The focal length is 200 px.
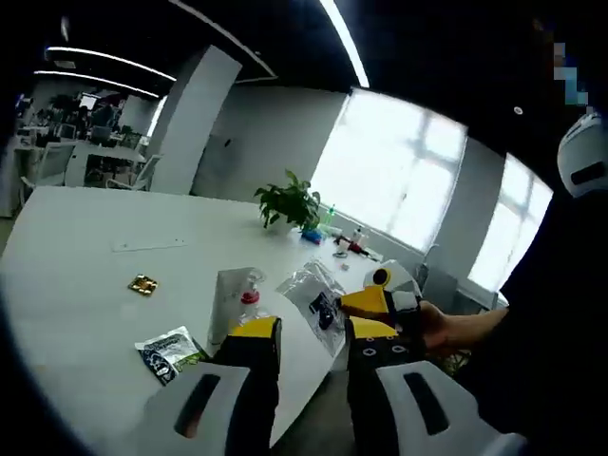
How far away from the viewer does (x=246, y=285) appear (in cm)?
29.3

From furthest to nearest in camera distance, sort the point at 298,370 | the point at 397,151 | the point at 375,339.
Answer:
the point at 397,151, the point at 298,370, the point at 375,339

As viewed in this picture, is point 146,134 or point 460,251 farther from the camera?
point 146,134

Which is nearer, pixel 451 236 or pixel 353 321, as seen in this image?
pixel 353 321

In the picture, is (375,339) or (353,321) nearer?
(375,339)

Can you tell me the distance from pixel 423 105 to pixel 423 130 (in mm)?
412

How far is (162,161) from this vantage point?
2.186 m

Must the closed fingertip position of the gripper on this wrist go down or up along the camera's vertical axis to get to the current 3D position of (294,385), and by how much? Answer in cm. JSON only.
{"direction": "down", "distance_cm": 24.2}

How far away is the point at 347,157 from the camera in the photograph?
8.321 ft

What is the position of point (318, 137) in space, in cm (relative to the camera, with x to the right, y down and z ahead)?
(15.3, -128.8, 264.5)

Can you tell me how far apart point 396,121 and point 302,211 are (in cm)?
213.6

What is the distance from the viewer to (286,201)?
3.505 ft

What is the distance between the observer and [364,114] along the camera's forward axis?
94.70 inches

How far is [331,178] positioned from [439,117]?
5.918ft

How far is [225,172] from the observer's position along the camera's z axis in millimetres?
3216

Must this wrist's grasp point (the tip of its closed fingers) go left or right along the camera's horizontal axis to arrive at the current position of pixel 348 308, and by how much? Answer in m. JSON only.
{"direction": "right", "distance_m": 0.034}

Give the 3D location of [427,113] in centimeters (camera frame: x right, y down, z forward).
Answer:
(160.5, -154.5, 203.5)

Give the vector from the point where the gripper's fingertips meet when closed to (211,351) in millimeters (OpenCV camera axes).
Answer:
(-170, 168, 156)

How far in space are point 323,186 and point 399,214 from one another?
1.067 metres

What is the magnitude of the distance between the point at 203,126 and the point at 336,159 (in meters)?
2.057

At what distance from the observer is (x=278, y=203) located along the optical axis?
1076 millimetres

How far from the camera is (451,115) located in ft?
6.246

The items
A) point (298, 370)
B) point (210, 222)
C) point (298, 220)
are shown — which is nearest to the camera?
point (298, 370)

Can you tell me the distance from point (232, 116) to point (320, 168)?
83.92 inches

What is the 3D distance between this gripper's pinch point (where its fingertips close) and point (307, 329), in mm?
415

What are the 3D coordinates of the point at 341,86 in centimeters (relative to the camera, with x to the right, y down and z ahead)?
(51.3, -215.7, 249.3)

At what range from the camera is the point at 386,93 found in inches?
88.27
